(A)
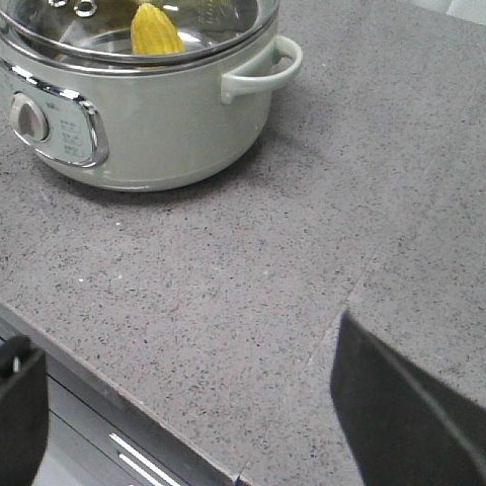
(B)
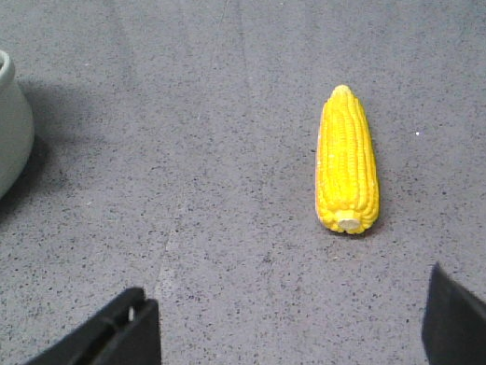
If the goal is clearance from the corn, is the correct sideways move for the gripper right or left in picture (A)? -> right
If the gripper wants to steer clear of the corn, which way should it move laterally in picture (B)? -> left
